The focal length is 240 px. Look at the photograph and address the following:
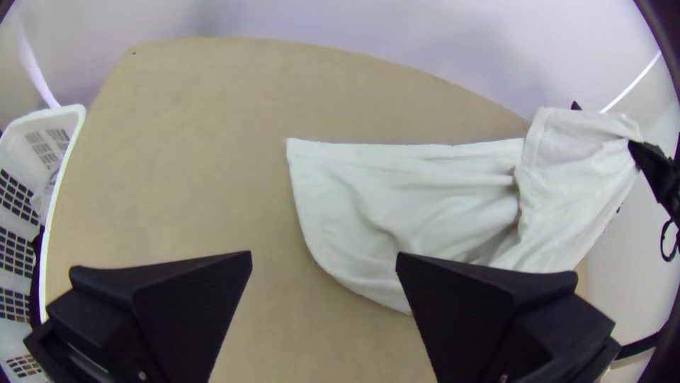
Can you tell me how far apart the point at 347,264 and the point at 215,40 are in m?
0.39

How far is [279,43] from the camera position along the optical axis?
1.114 feet

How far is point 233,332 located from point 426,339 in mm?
179

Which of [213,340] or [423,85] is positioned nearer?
[213,340]

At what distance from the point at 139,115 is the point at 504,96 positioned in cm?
83.7

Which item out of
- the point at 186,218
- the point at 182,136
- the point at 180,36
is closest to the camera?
the point at 186,218

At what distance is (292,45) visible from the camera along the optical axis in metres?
0.34

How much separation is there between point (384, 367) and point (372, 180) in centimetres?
20.9

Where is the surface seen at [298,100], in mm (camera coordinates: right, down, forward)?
(-32, -124, 300)

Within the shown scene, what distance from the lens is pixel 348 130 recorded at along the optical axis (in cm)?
29.9

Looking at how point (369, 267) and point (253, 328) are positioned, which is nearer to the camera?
point (253, 328)

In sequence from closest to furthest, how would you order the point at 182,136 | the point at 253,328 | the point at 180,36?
1. the point at 253,328
2. the point at 182,136
3. the point at 180,36

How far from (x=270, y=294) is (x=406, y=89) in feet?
1.19

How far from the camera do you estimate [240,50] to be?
31.6cm

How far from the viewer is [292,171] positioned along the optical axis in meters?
0.26

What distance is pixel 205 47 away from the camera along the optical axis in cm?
30.6

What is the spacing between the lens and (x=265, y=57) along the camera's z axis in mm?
320

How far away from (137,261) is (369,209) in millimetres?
252

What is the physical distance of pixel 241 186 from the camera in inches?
9.50

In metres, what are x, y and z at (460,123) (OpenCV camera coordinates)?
(0.242, -0.129, 0.370)

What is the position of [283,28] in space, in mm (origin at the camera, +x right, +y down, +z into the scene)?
(-76, -325, 389)

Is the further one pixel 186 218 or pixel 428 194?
pixel 428 194

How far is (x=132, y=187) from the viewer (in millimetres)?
210
